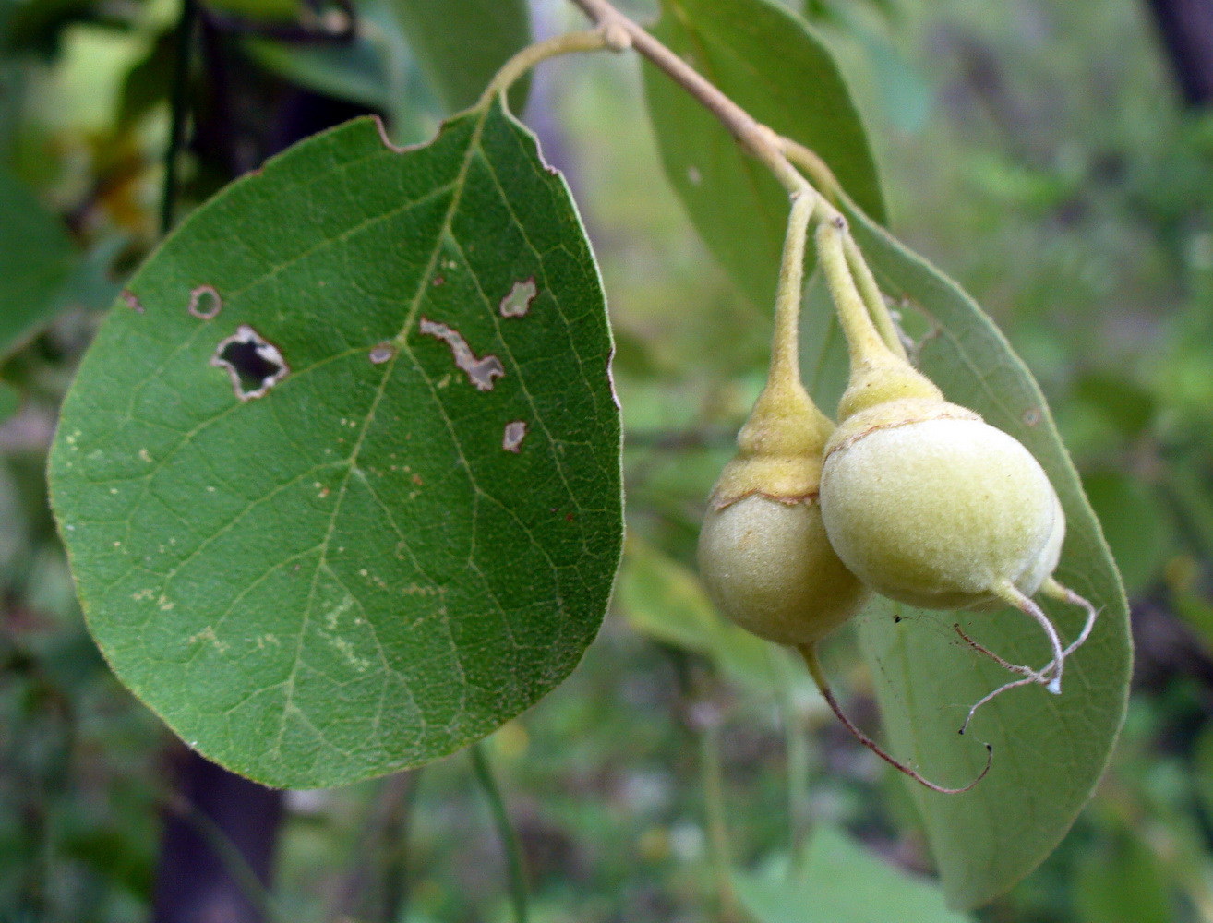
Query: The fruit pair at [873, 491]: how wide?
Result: I'd say 20mm.
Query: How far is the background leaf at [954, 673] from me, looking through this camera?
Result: The camera is 97mm from the background leaf at [954, 673].
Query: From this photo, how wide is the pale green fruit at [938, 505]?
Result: roughly 15mm
